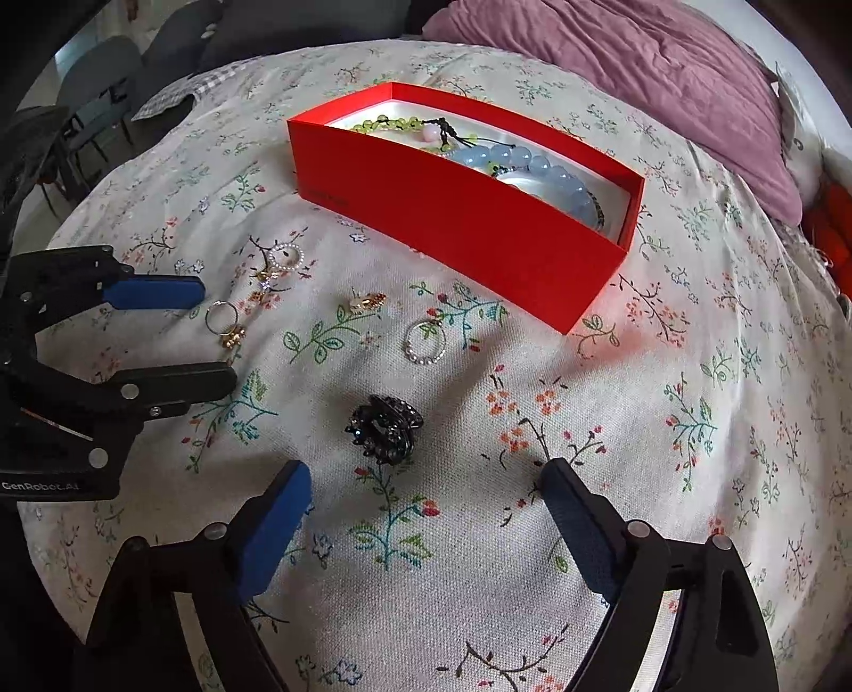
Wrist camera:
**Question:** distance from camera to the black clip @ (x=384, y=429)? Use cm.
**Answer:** Approx. 11.0 cm

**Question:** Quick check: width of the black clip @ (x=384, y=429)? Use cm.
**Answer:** Approx. 2.4 cm

